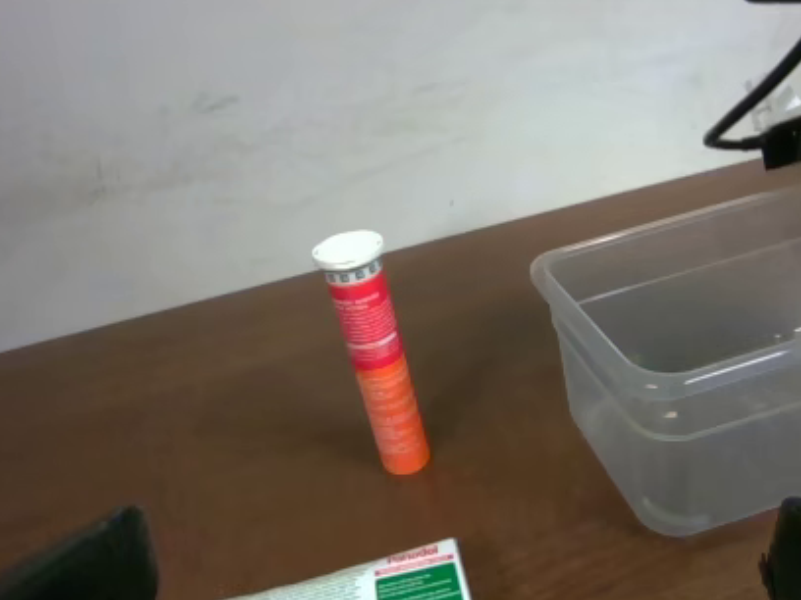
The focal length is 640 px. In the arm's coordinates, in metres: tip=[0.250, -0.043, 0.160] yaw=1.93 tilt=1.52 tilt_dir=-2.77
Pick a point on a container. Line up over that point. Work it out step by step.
Container: at (747, 400)
Where the gripper would land: below the picture
Gap right in the picture ~ 0.095 m
Gap up in the picture ~ 0.130 m
Picture right, in the arm's axes = (cos(yaw), sin(yaw)) = (cos(1.93), sin(1.93)) = (-0.352, 0.936)
Picture up, in the arm's axes = (-sin(yaw), cos(yaw)) = (-0.936, -0.352)
Move = gap right * picture right + gap up * picture up = 0.095 * (-0.352, 0.936) + 0.130 * (-0.936, -0.352) = (-0.155, 0.043) m
Goal = tip + move = (0.250, -0.043) + (-0.155, 0.043) = (0.095, 0.000) m
Distance to move = sqrt((-0.155)**2 + 0.043**2) = 0.161 m
Already lined up (within 0.02 m)? 0.161 >= 0.02, so no
